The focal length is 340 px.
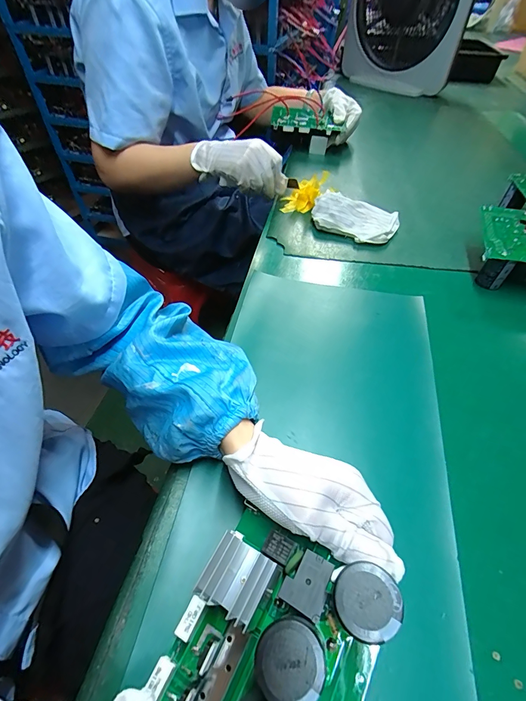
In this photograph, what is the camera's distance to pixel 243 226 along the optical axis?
30.33 inches

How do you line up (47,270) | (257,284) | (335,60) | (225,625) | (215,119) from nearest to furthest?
(225,625), (47,270), (257,284), (215,119), (335,60)

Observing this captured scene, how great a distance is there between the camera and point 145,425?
0.311 meters

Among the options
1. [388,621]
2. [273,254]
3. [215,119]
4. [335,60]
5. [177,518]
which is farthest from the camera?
[335,60]

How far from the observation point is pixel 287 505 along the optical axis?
0.723 feet

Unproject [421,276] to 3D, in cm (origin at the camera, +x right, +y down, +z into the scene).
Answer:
(23.0, -10.8, 49.7)

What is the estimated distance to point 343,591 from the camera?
177 millimetres

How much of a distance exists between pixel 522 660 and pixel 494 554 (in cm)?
6.2

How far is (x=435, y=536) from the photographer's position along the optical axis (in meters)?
0.270

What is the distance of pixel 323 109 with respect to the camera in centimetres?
74.8

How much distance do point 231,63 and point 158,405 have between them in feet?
2.487

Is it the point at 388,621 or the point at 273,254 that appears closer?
the point at 388,621

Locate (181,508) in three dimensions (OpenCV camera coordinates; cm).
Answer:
(-6.6, 12.8, 27.6)

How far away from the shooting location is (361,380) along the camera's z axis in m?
0.381

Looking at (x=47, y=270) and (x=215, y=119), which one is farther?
(x=215, y=119)

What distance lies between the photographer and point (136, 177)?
62.0cm

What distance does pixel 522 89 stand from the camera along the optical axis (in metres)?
1.375

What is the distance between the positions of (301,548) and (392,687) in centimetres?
10.3

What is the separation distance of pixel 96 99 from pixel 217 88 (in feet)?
0.792

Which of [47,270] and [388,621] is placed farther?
[47,270]

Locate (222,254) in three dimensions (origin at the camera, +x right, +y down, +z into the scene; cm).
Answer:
(-9.1, -21.6, 77.5)

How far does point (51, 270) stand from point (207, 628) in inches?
10.27

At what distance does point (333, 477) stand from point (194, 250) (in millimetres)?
668
